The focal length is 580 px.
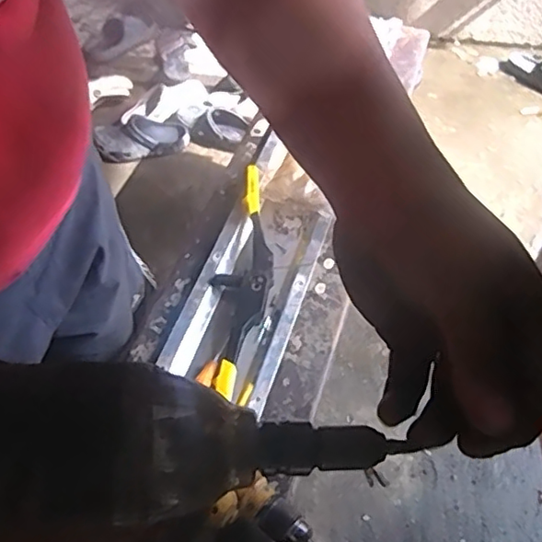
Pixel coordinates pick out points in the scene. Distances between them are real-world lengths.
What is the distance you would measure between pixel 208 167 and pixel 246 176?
77.8 cm

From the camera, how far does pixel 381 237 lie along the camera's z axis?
274 millimetres

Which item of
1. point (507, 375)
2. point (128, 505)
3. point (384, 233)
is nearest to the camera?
point (128, 505)

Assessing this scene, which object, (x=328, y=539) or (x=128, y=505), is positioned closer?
(x=128, y=505)

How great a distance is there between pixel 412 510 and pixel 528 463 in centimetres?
29.1

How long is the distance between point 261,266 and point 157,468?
66.8 centimetres

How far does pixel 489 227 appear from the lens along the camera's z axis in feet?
0.863

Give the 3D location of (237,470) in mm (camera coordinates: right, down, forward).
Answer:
(-12, 75, 215)

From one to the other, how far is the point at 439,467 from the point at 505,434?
3.503 feet

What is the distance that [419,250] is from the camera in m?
0.258

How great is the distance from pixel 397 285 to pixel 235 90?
5.499 ft

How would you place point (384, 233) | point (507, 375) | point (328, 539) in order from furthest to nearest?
1. point (328, 539)
2. point (384, 233)
3. point (507, 375)

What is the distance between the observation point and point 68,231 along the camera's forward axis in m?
0.650

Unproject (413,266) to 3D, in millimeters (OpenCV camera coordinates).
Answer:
(65, -2, 260)

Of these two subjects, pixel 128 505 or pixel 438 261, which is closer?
pixel 128 505

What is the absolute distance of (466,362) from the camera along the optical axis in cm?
24.5

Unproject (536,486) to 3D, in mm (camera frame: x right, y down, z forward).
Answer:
(576, 467, 1174)

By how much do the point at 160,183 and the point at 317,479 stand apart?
0.925m

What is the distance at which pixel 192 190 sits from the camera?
1.671m

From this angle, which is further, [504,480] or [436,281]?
[504,480]

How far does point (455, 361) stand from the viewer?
0.248 metres

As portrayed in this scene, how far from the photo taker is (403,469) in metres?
1.195

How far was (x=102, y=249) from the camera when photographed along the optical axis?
0.680m
